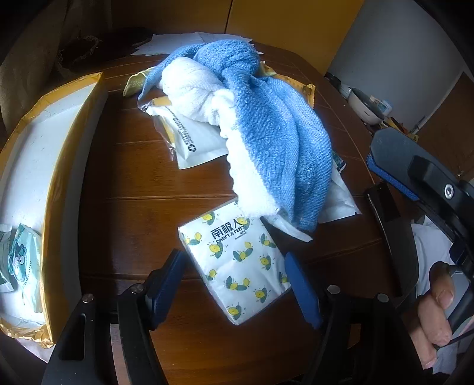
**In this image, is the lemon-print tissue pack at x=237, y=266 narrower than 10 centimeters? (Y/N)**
Y

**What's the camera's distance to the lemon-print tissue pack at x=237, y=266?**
10.9 centimeters

